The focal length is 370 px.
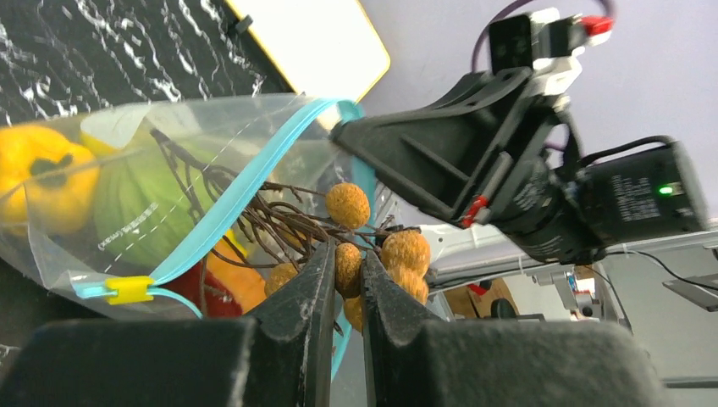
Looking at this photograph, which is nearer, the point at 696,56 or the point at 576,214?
the point at 576,214

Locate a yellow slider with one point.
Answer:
(129, 289)

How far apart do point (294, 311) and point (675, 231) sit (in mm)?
248

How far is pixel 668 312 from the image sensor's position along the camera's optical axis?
263.1 cm

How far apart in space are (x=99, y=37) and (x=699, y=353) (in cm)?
347.9

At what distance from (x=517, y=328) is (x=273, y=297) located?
0.069 metres

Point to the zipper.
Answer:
(246, 195)

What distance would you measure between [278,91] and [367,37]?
207 mm

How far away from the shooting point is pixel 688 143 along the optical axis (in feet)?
2.122

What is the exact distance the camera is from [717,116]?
613mm

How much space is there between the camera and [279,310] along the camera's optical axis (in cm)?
8.1

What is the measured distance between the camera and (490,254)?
0.880 m

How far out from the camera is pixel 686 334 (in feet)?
8.214

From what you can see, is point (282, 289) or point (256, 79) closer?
point (282, 289)

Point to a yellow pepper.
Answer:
(41, 174)

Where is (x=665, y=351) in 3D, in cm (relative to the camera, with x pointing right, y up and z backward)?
(214.5, -99.0, -247.9)

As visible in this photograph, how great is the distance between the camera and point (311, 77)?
652 millimetres

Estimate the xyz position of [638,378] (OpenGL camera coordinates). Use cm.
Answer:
(2.4, -1.4, -3.1)

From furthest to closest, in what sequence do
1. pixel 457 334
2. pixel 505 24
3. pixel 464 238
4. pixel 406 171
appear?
pixel 464 238, pixel 505 24, pixel 406 171, pixel 457 334

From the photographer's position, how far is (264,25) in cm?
58.6
